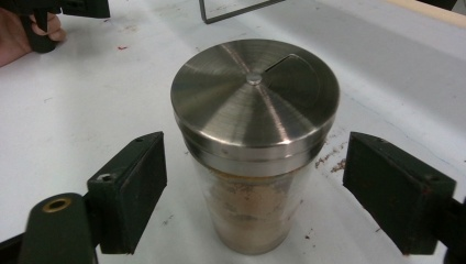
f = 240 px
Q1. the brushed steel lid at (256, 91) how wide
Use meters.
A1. Approximately 0.043 m.

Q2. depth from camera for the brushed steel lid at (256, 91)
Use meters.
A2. Around 0.068 m.

